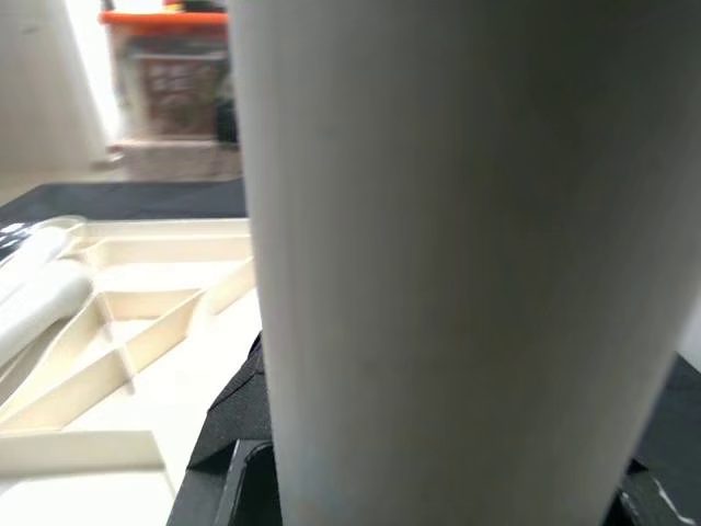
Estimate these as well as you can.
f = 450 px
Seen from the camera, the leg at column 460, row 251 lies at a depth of 4.5 centimetres.
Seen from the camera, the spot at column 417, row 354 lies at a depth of 5.1 centimetres.
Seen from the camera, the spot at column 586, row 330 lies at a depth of 4.7 centimetres.
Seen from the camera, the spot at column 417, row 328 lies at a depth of 5.0 centimetres.
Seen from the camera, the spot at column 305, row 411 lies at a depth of 6.0 centimetres.
